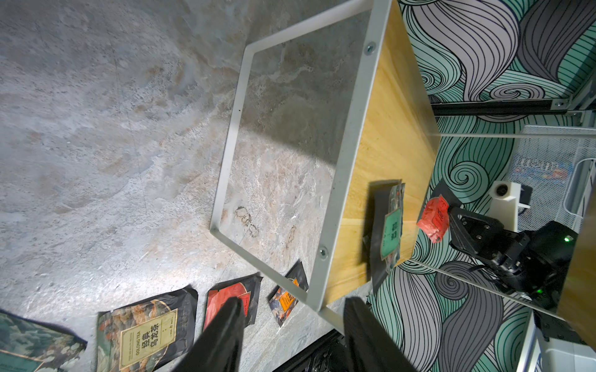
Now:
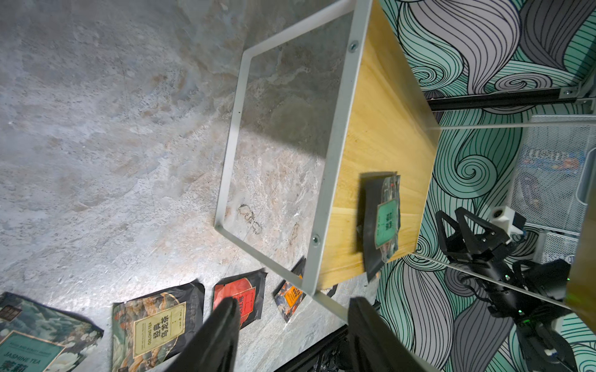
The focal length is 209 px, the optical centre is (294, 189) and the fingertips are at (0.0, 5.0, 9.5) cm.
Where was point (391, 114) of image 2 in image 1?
[400, 121]
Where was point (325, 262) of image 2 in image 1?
[332, 275]
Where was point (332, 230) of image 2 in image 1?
[340, 242]
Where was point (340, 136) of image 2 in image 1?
[353, 143]
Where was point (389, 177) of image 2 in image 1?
[395, 186]
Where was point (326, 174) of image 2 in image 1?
[336, 183]
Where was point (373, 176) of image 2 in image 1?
[381, 185]
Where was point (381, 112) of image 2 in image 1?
[392, 118]
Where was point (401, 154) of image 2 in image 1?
[406, 161]
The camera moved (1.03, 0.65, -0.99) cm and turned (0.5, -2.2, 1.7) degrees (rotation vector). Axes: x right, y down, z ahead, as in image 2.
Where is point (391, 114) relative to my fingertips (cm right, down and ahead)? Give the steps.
Same point in image 1: (400, 121)
Lens distortion: small
With the camera's turn undone = (400, 121) rotated by (-0.5, 2.2, -1.7) degrees = (408, 118)
Disparity in x = 408 - 391 = 17 px
Pixels from centre = 408 - 294 = 114 px
Depth = (focal length * move right - pixels from centre * move ahead) / disparity = (209 * 1.03 - 114 * (-0.99)) / 17 = (215.27 - (-112.86)) / 17 = 328.13 / 17 = 19.3 cm
Right of the camera ~ 9.0 cm
Down from the camera ~ -6.5 cm
Offset = (right, down, depth) - fingertips = (9.0, -6.5, 19.3) - (0.0, 5.0, 9.5) = (9.0, -11.5, 9.8) cm
If I closed now, would that point be between the fingertips? no
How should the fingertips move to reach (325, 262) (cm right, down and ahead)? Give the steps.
Same point in image 1: (332, 275)
Lens distortion: small
With the camera's turn undone = (332, 275) rotated by (-0.5, 2.2, -1.7) degrees = (343, 277)
Disparity in x = 343 - 325 = 18 px
Pixels from centre = 343 - 294 = 49 px
Depth = (focal length * move right - pixels from centre * move ahead) / disparity = (209 * 1.03 - 49 * (-0.99)) / 18 = (215.27 - (-48.51)) / 18 = 263.78 / 18 = 14.7 cm
Right of the camera ~ 2.2 cm
Down from the camera ~ 4.8 cm
Offset = (right, down, depth) - fingertips = (2.2, 4.8, 14.7) - (0.0, 5.0, 9.5) = (2.2, -0.2, 5.2) cm
If I closed now, would that point be between the fingertips? no
